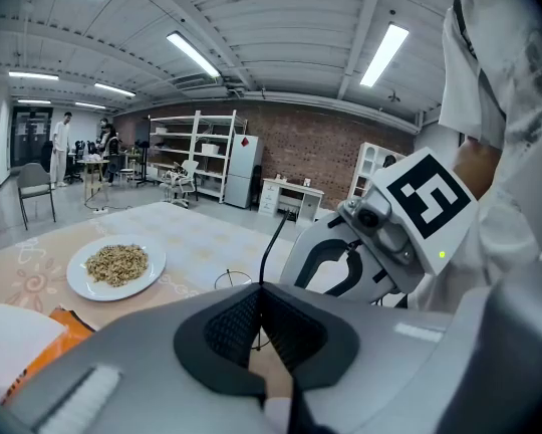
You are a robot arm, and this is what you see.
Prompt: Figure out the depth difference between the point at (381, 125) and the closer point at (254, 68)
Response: That's about 1.4 feet.

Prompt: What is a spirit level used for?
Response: It is used to check whether a surface is perfectly horizontal or vertical.

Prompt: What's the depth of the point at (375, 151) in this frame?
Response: It's 8.5 feet away.

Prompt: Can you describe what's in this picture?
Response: A wide-angle view from a gripper shows a tabletop holding a white plate of small brownish pieces, a second gripper with a marker on it at the right, and a room with shelves, a fridge, chairs and people in the background.

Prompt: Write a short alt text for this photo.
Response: A gripper's view across a table with a plate of food, with another gripper at the right and a large workroom behind.

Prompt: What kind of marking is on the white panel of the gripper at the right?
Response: It has a square black and white marker pattern.

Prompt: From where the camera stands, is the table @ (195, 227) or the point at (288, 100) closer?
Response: The nearer one is the table @ (195, 227).

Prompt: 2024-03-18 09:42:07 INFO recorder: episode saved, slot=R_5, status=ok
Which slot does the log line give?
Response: R_5

